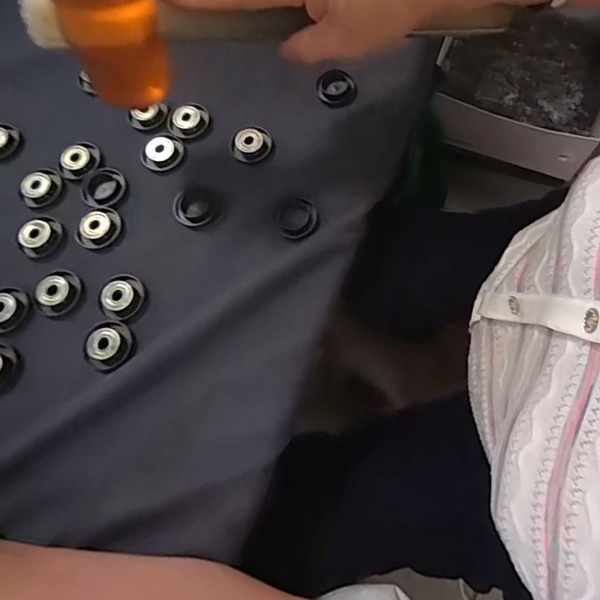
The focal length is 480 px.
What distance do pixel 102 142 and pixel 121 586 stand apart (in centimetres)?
31.5

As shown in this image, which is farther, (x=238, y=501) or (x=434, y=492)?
(x=434, y=492)

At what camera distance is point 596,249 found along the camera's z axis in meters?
0.23

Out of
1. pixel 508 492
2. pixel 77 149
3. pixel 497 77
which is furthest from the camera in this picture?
pixel 497 77

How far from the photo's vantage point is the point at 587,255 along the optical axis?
0.24 m

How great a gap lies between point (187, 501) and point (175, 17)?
293 mm

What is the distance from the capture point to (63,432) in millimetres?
355

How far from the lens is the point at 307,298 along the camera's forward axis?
362 mm

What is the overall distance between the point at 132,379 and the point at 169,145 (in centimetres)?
18.3

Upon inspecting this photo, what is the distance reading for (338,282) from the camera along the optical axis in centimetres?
36.2

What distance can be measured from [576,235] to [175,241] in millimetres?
279

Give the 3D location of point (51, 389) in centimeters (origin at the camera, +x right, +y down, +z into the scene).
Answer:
(-16.8, 5.7, 36.8)

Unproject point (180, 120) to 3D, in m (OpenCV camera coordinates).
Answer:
(-0.097, -0.150, 0.397)

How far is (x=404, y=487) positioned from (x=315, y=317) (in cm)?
20.4

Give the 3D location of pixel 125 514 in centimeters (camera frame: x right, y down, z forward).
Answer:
(-10.3, 12.7, 33.0)

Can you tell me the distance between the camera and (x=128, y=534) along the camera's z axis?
1.074ft

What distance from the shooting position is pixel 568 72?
70.2 centimetres

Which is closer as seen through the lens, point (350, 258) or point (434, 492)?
point (350, 258)

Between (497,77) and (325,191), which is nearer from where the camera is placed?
(325,191)

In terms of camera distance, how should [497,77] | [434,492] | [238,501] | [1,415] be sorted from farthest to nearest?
[497,77] → [434,492] → [1,415] → [238,501]

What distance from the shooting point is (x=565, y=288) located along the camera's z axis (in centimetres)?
26.0

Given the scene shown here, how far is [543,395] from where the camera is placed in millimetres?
254
